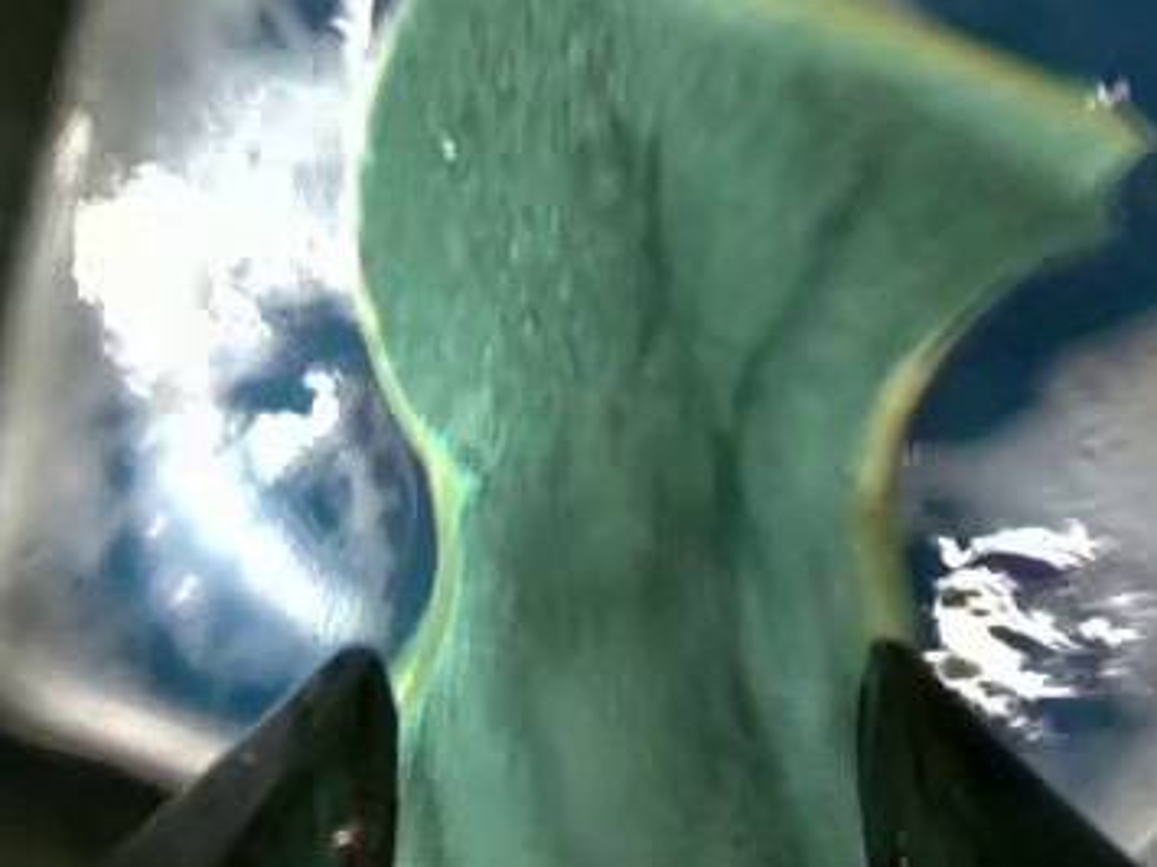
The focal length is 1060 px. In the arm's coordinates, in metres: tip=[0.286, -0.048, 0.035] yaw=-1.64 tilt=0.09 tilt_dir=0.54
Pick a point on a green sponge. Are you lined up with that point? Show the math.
Green sponge: pixel (659, 324)
Going straight down, the gripper lands at: (631, 541)
Error right in the image ≈ 0.002 m
Error up in the image ≈ 0.023 m
Image right, in the arm's axes = (cos(yaw), sin(yaw)) = (cos(-1.64), sin(-1.64)) = (-0.069, -0.998)
Image up, in the arm's axes = (-sin(yaw), cos(yaw)) = (0.998, -0.069)
Move = error right × image right + error up × image up = 0.002 × (-0.069, -0.998) + 0.023 × (0.998, -0.069) = (0.023, -0.004) m
New position = tip + move = (0.286, -0.048) + (0.023, -0.004) = (0.309, -0.052) m
Distance to move = √(0.023² + (-0.004)²) = 0.023 m
Lined up (within 0.02 m)? 0.023 ≥ 0.02, so no
